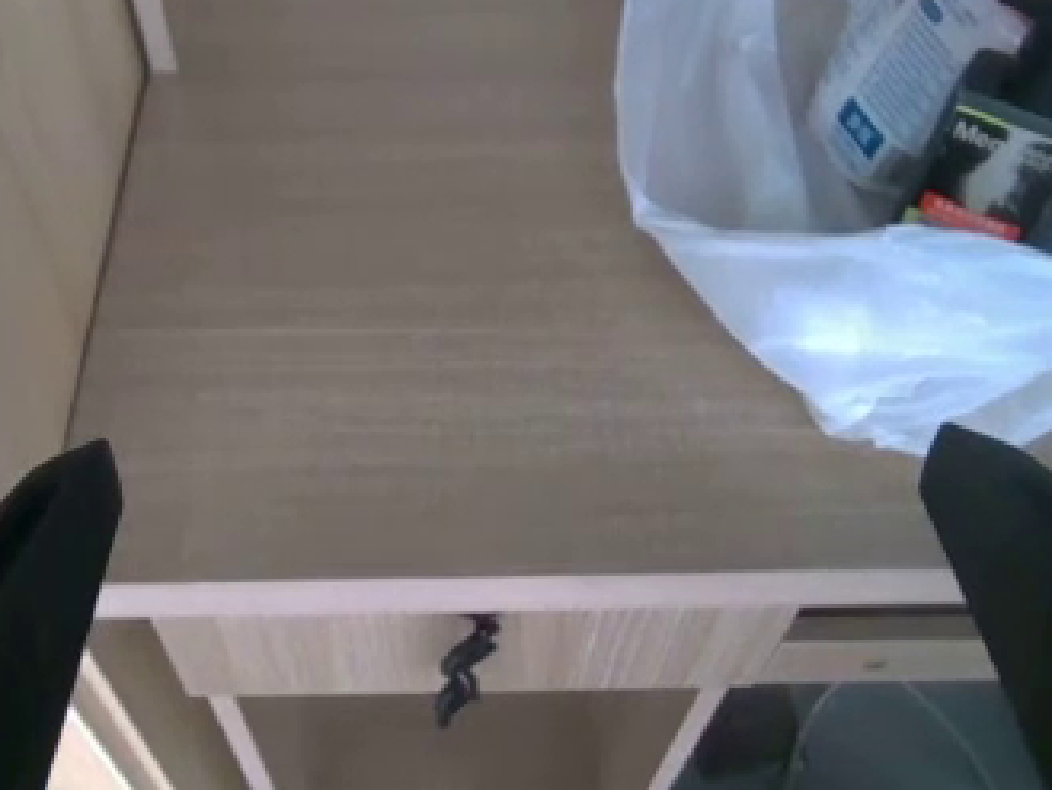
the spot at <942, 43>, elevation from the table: 8 cm
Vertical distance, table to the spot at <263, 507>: 0 cm
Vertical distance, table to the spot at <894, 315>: 6 cm
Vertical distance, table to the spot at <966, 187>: 6 cm
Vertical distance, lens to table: 36 cm
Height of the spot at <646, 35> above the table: 4 cm
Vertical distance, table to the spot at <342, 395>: 0 cm
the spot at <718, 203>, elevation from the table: 2 cm
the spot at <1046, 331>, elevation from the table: 6 cm
